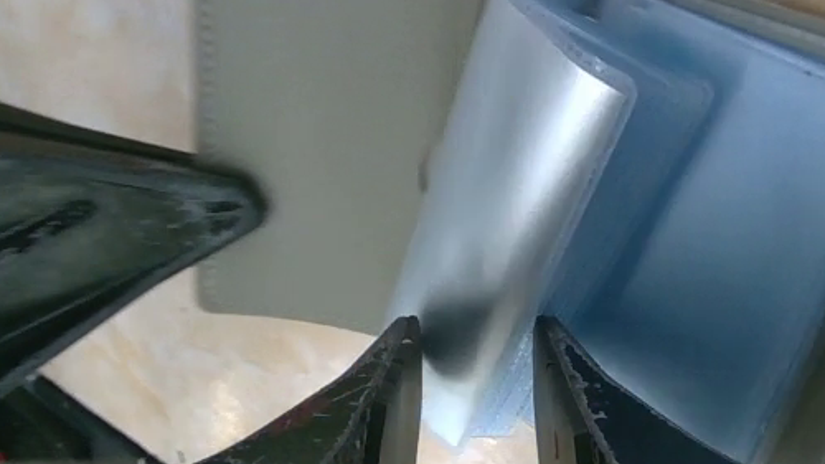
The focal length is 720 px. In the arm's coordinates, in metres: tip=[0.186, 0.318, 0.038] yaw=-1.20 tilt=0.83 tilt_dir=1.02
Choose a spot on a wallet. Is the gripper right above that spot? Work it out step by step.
Wallet: at (542, 129)
Where the gripper would land: (478, 331)
Gap right in the image ~ 0.021 m
Gap up in the image ~ 0.044 m
Image right, in the arm's axes = (cos(yaw), sin(yaw)) = (cos(-1.20), sin(-1.20)) = (0.362, -0.932)
Image up, in the arm's axes = (-sin(yaw), cos(yaw)) = (0.932, 0.362)
Move = gap right * image right + gap up * image up = 0.021 * (0.362, -0.932) + 0.044 * (0.932, 0.362) = (0.049, -0.004) m
New position = tip + move = (0.186, 0.318) + (0.049, -0.004) = (0.235, 0.314) m
Distance to move = sqrt(0.049**2 + (-0.004)**2) = 0.049 m
Lined up (within 0.02 m)? 0.049 >= 0.02, so no
